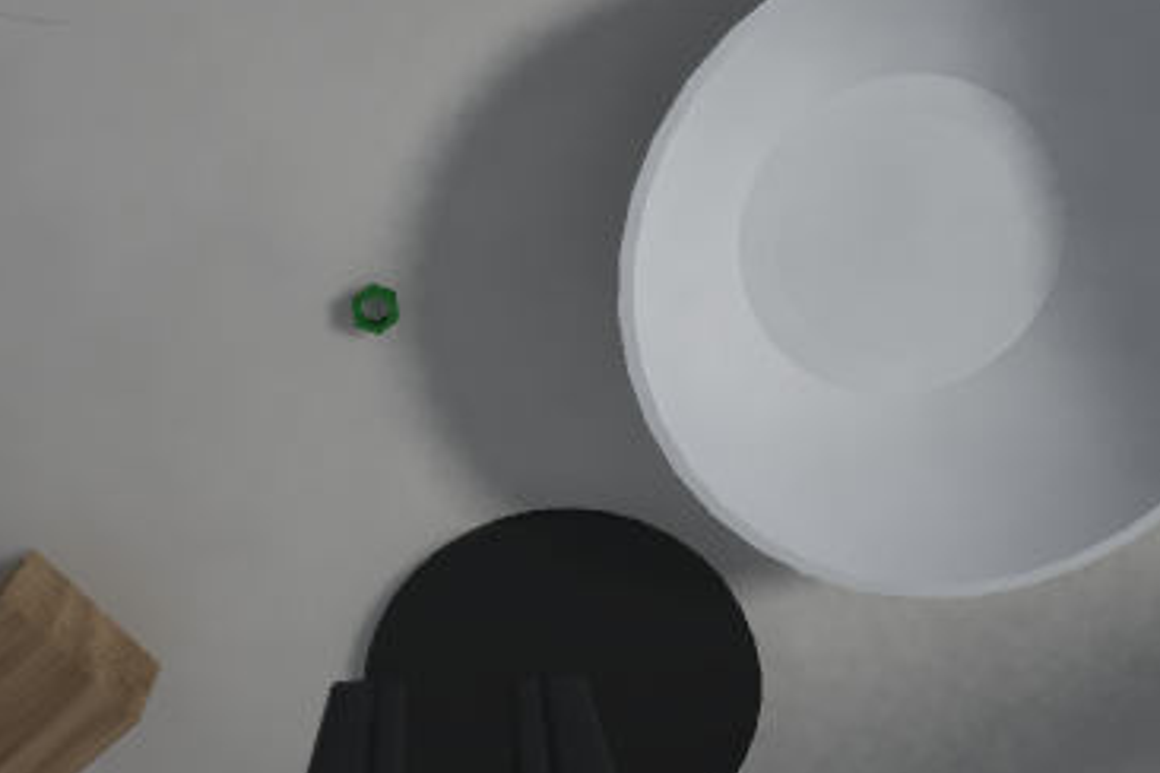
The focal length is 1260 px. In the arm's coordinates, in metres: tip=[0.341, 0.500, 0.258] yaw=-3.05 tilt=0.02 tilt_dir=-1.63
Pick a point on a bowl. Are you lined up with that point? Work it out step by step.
Bowl: at (968, 258)
Spot straight below the gripper: (447, 267)
Offset right in the image ≈ 0.117 m
Offset up in the image ≈ 0.000 m
Image right, in the arm's axes = (cos(yaw), sin(yaw)) = (cos(-3.05), sin(-3.05)) = (-0.996, -0.091)
Image up, in the arm's axes = (-sin(yaw), cos(yaw)) = (0.091, -0.996)
Move = offset right × image right + offset up × image up = 0.117 × (-0.996, -0.091) + 0.000 × (0.091, -0.996) = (-0.117, -0.011) m
New position = tip + move = (0.341, 0.500) + (-0.117, -0.011) = (0.224, 0.489) m
Length of the move = √((-0.117)² + (-0.011)²) = 0.118 m
Lined up (within 0.02 m)? 0.118 ≥ 0.02, so no
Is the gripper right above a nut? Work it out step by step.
Nut: at (366, 321)
Spot straight below the gripper: (447, 267)
Offset right in the image ≈ -0.018 m
Offset up in the image ≈ -0.011 m
Image right, in the arm's axes = (cos(yaw), sin(yaw)) = (cos(-3.05), sin(-3.05)) = (-0.996, -0.091)
Image up, in the arm's axes = (-sin(yaw), cos(yaw)) = (0.091, -0.996)
Move = offset right × image right + offset up × image up = -0.018 × (-0.996, -0.091) + (-0.011) × (0.091, -0.996) = (0.017, 0.013) m
New position = tip + move = (0.341, 0.500) + (0.017, 0.013) = (0.358, 0.513) m
Length of the move = √(0.017² + 0.013²) = 0.021 m
Lined up (within 0.02 m)? 0.021 ≥ 0.02, so no
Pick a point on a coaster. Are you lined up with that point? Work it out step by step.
Coaster: at (568, 616)
Spot straight below the gripper: (447, 267)
Offset right in the image ≈ 0.027 m
Offset up in the image ≈ -0.086 m
Image right, in the arm's axes = (cos(yaw), sin(yaw)) = (cos(-3.05), sin(-3.05)) = (-0.996, -0.091)
Image up, in the arm's axes = (-sin(yaw), cos(yaw)) = (0.091, -0.996)
Move = offset right × image right + offset up × image up = 0.027 × (-0.996, -0.091) + (-0.086) × (0.091, -0.996) = (-0.035, 0.083) m
New position = tip + move = (0.341, 0.500) + (-0.035, 0.083) = (0.306, 0.583) m
Length of the move = √((-0.035)² + 0.083²) = 0.090 m
Lined up (within 0.02 m)? 0.090 ≥ 0.02, so no
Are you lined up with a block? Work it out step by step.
Block: at (7, 701)
Spot straight below the gripper: (447, 267)
Offset right in the image ≈ -0.100 m
Offset up in the image ≈ -0.092 m
Image right, in the arm's axes = (cos(yaw), sin(yaw)) = (cos(-3.05), sin(-3.05)) = (-0.996, -0.091)
Image up, in the arm's axes = (-sin(yaw), cos(yaw)) = (0.091, -0.996)
Move = offset right × image right + offset up × image up = -0.100 × (-0.996, -0.091) + (-0.092) × (0.091, -0.996) = (0.091, 0.101) m
New position = tip + move = (0.341, 0.500) + (0.091, 0.101) = (0.432, 0.601) m
Length of the move = √(0.091² + 0.101²) = 0.136 m
Lined up (within 0.02 m)? 0.136 ≥ 0.02, so no
